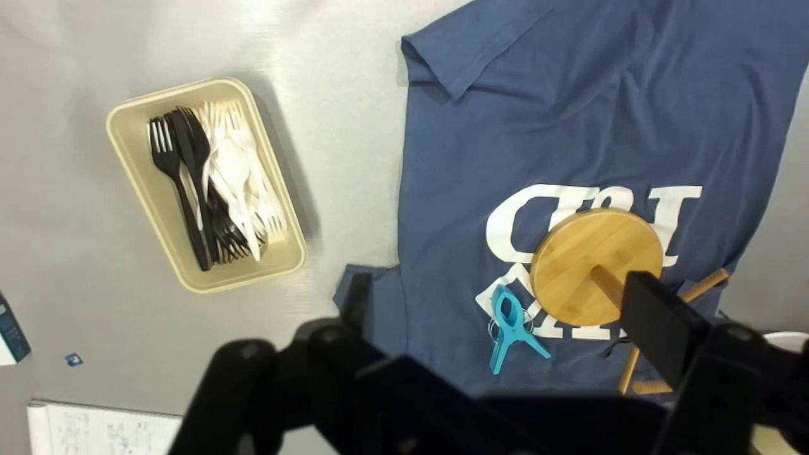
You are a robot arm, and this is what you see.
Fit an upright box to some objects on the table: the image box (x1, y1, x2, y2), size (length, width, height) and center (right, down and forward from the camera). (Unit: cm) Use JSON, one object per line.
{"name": "beige plastic tray", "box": [106, 78, 307, 293], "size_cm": [22.5, 16.3, 4.6], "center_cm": [-20.9, -4.5, 52.7]}
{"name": "small blue object", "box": [490, 285, 550, 375], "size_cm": [11.7, 7.8, 2.3], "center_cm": [13.0, 13.6, 63.0]}

